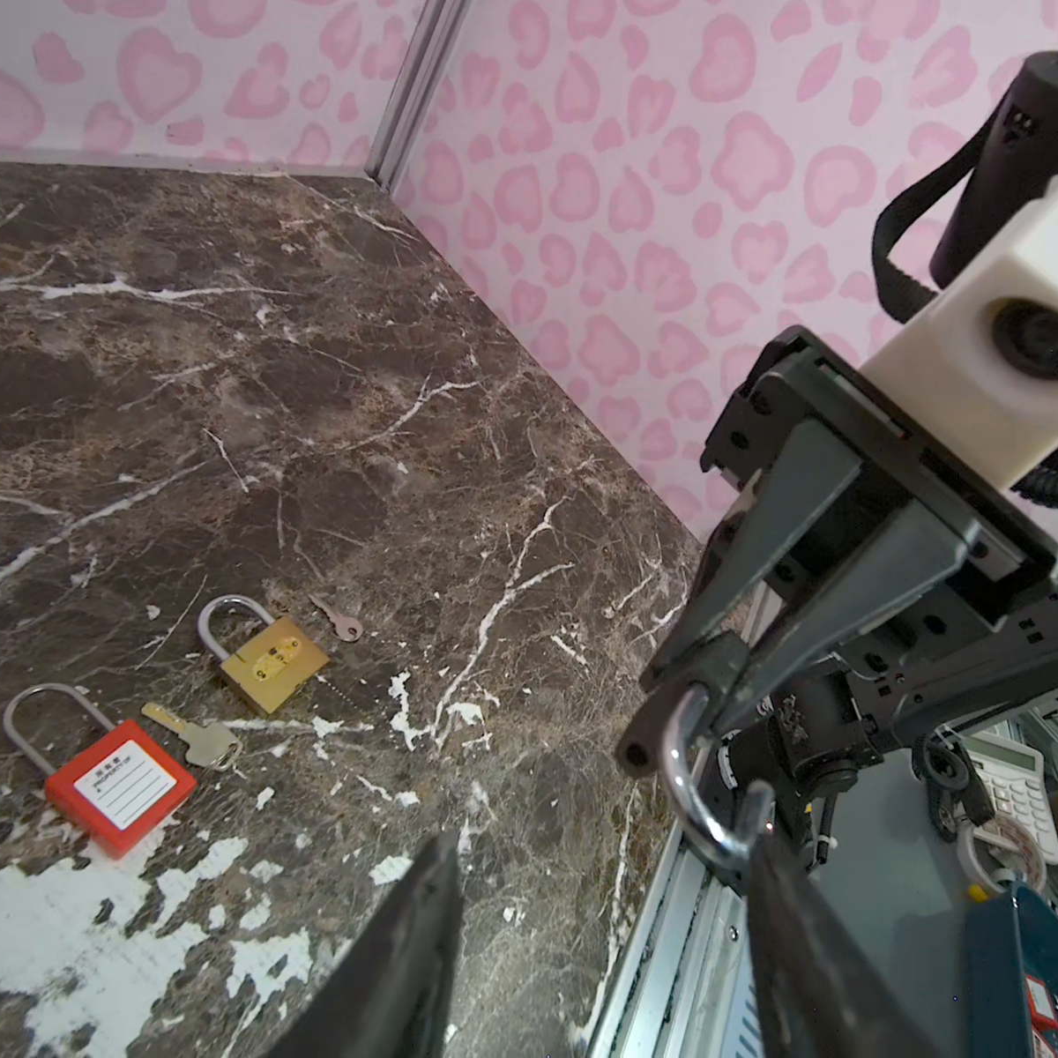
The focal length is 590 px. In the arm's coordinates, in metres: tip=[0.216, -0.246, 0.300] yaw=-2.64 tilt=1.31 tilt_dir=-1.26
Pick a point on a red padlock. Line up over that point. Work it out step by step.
Red padlock: pixel (119, 788)
Going straight down, the gripper lands: below the image
Gap right in the image ~ -0.079 m
Gap up in the image ~ 0.088 m
Image right, in the arm's axes = (cos(yaw), sin(yaw)) = (cos(-2.64), sin(-2.64)) = (-0.877, -0.481)
Image up, in the arm's axes = (-sin(yaw), cos(yaw)) = (0.481, -0.877)
Move = gap right * image right + gap up * image up = -0.079 * (-0.877, -0.481) + 0.088 * (0.481, -0.877) = (0.112, -0.039) m
Goal = tip + move = (0.216, -0.246) + (0.112, -0.039) = (0.328, -0.285) m
Distance to move = sqrt(0.112**2 + (-0.039)**2) = 0.119 m
Lined up before moving (within 0.02 m)? 0.119 >= 0.02, so no
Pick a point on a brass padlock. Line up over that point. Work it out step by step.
Brass padlock: pixel (274, 663)
Going straight down, the gripper lands: below the image
Gap right in the image ~ -0.038 m
Gap up in the image ~ 0.168 m
Image right, in the arm's axes = (cos(yaw), sin(yaw)) = (cos(-2.64), sin(-2.64)) = (-0.877, -0.481)
Image up, in the arm's axes = (-sin(yaw), cos(yaw)) = (0.481, -0.877)
Move = gap right * image right + gap up * image up = -0.038 * (-0.877, -0.481) + 0.168 * (0.481, -0.877) = (0.114, -0.129) m
Goal = tip + move = (0.216, -0.246) + (0.114, -0.129) = (0.330, -0.375) m
Distance to move = sqrt(0.114**2 + (-0.129)**2) = 0.172 m
Lined up before moving (within 0.02 m)? 0.172 >= 0.02, so no
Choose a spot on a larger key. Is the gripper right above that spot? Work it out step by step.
Larger key: pixel (202, 740)
Going straight down, the gripper lands: below the image
Gap right in the image ~ -0.056 m
Gap up in the image ~ 0.124 m
Image right, in the arm's axes = (cos(yaw), sin(yaw)) = (cos(-2.64), sin(-2.64)) = (-0.877, -0.481)
Image up, in the arm's axes = (-sin(yaw), cos(yaw)) = (0.481, -0.877)
Move = gap right * image right + gap up * image up = -0.056 * (-0.877, -0.481) + 0.124 * (0.481, -0.877) = (0.109, -0.082) m
Goal = tip + move = (0.216, -0.246) + (0.109, -0.082) = (0.325, -0.328) m
Distance to move = sqrt(0.109**2 + (-0.082)**2) = 0.136 m
Lined up (within 0.02 m)? 0.136 >= 0.02, so no
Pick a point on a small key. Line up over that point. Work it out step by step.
Small key: pixel (339, 624)
Going straight down, the gripper lands: below the image
Gap right in the image ~ -0.009 m
Gap up in the image ~ 0.215 m
Image right, in the arm's axes = (cos(yaw), sin(yaw)) = (cos(-2.64), sin(-2.64)) = (-0.877, -0.481)
Image up, in the arm's axes = (-sin(yaw), cos(yaw)) = (0.481, -0.877)
Move = gap right * image right + gap up * image up = -0.009 * (-0.877, -0.481) + 0.215 * (0.481, -0.877) = (0.111, -0.184) m
Goal = tip + move = (0.216, -0.246) + (0.111, -0.184) = (0.327, -0.430) m
Distance to move = sqrt(0.111**2 + (-0.184)**2) = 0.215 m
Lined up before moving (within 0.02 m)? 0.215 >= 0.02, so no
